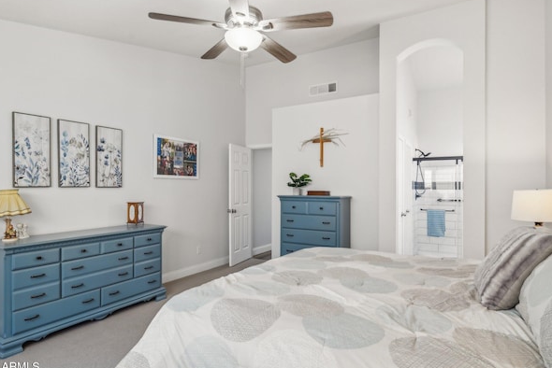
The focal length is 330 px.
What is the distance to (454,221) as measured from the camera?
18.2 feet

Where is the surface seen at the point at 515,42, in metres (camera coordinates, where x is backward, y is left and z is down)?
(-3.31, -2.36, -1.39)

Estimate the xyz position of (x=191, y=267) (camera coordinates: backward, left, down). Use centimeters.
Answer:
(-477, 122, 121)

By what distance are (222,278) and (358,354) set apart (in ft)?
3.16

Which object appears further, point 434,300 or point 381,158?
point 381,158

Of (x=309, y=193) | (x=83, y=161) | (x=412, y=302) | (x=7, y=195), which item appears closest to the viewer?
(x=412, y=302)

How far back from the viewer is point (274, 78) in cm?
549

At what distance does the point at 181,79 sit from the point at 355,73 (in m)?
2.47

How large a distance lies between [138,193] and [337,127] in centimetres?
275

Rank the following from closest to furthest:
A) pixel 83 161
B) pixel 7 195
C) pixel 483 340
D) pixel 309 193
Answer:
1. pixel 483 340
2. pixel 7 195
3. pixel 83 161
4. pixel 309 193

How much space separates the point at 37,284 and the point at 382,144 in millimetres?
3721

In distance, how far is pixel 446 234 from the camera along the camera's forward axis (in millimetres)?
5589

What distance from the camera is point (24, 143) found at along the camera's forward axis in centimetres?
310

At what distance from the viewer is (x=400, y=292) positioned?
1710 millimetres

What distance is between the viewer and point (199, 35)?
13.2 feet

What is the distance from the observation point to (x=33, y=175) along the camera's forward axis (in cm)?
315

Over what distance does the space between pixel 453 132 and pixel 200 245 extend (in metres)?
5.09

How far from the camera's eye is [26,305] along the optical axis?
8.72 ft

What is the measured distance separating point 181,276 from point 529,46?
4779 millimetres

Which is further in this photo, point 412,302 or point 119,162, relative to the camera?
point 119,162

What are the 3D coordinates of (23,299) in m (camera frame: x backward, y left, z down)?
(-2.64, 2.03, 0.93)

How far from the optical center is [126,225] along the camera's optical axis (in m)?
3.85
